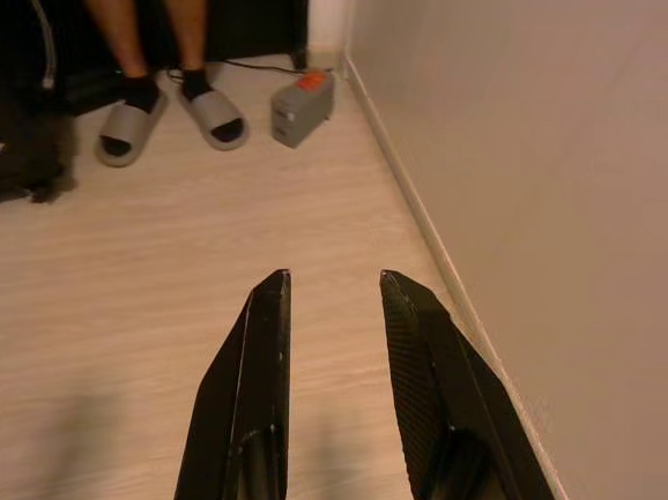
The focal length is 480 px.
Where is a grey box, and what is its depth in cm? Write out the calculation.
Location: (303, 105)
Edges: (272, 132), (333, 77)
Size in pixels = sqrt((333 - 272)^2 + (132 - 77)^2) = 82 px
Physical size: about 19.7 cm
Depth = focal length * physical size / size in pixels = 480 * 19.7 / 82 = 115.3 cm
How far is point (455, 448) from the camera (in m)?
0.07
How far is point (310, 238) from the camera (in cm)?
100.2
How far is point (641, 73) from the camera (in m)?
0.45
